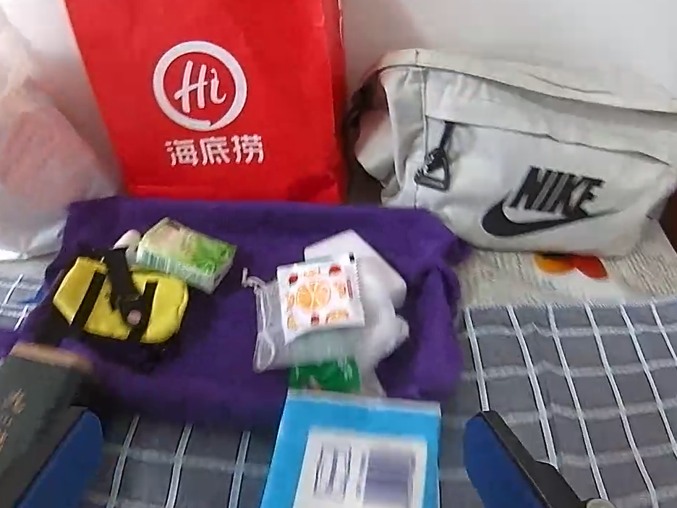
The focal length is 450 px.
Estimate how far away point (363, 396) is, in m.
0.286
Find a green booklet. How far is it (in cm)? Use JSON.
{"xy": [14, 425], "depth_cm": 24.2}
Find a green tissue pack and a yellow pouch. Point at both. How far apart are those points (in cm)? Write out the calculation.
Green tissue pack: at (188, 255), depth: about 36.9 cm
Yellow pouch: at (123, 302), depth: about 34.3 cm
Offset in the image plane: about 6.2 cm
Depth offset = 36.9 - 34.3 = 2.6 cm
Distance = sqrt(offset in the image plane^2 + depth offset^2) = sqrt(6.2^2 + 2.6^2) = 6.7 cm
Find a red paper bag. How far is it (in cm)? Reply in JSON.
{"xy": [217, 85], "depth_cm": 35.1}
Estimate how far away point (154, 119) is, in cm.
38.5
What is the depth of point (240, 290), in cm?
38.9
